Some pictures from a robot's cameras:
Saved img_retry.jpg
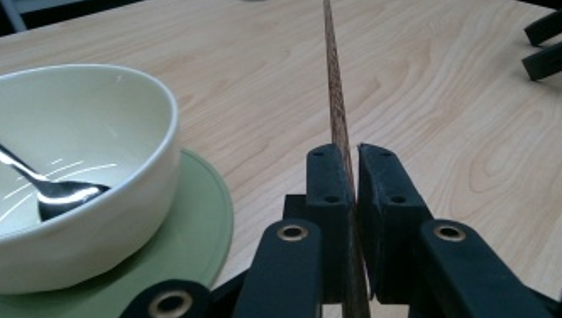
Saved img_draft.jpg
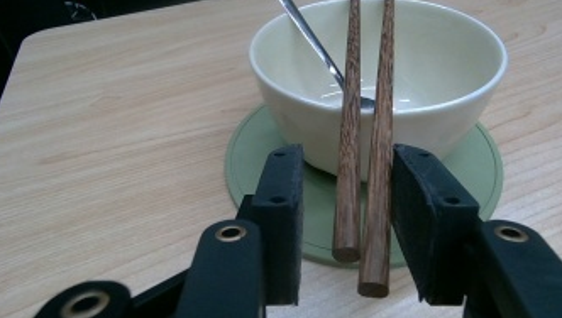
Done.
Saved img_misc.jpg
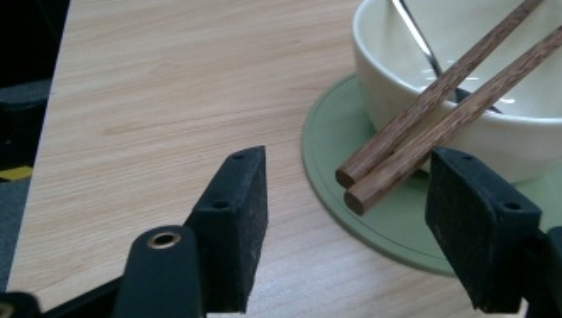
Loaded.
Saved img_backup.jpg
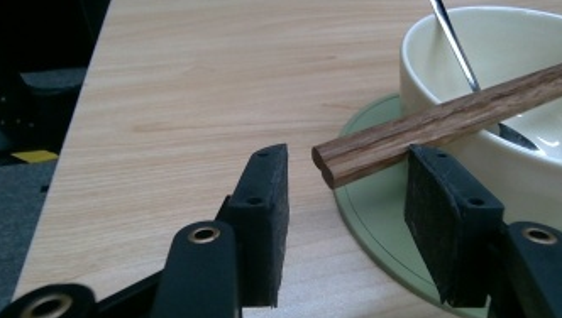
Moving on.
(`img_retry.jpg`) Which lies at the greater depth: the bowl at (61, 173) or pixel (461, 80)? pixel (461, 80)
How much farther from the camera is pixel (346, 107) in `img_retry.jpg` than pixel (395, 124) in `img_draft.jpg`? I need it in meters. 0.163 m
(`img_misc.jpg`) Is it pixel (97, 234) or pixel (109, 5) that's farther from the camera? pixel (109, 5)
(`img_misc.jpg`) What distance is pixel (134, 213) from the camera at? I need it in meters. about 0.186 m
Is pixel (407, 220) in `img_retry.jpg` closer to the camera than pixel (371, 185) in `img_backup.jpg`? yes
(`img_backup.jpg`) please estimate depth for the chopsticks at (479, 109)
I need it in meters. about 0.110 m
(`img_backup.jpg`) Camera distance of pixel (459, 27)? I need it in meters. about 0.185 m
